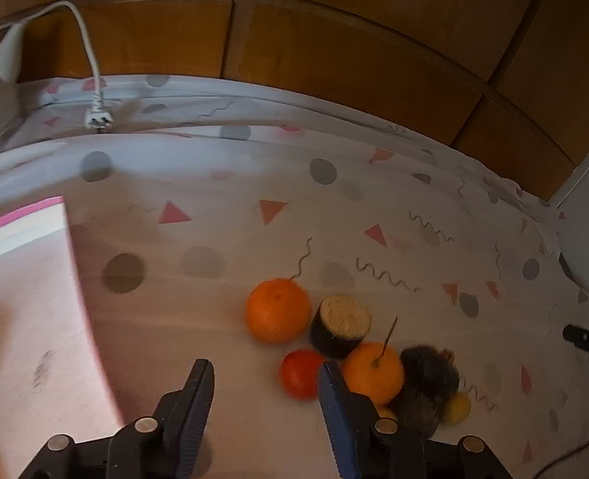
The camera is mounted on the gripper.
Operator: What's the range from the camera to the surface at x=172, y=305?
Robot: 17.2 cm, roughly.
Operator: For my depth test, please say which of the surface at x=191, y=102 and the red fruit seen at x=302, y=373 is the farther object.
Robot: It's the surface at x=191, y=102.
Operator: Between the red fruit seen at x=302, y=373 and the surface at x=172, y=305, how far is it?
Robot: Approximately 8.8 cm.
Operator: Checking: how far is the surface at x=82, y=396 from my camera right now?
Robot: It's roughly 11.6 cm from the lens.
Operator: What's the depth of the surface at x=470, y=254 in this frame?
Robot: Around 32.0 cm.
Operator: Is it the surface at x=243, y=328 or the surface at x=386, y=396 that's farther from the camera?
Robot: The surface at x=243, y=328 is further away.
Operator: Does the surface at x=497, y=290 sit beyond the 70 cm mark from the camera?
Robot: no
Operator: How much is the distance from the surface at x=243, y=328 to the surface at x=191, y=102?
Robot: I'd say 28.7 cm.
